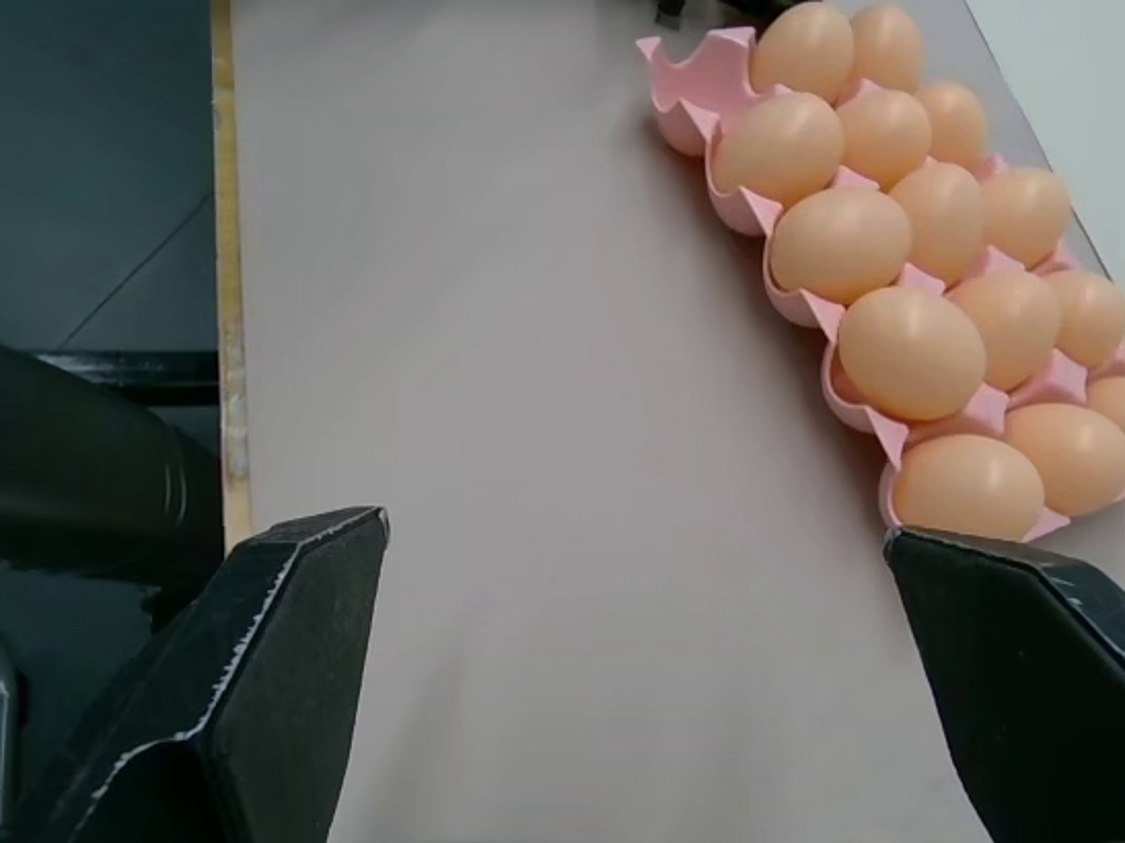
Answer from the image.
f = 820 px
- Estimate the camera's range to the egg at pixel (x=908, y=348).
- Approximately 24.9 centimetres
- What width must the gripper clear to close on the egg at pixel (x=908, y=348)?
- Approximately 4.7 centimetres
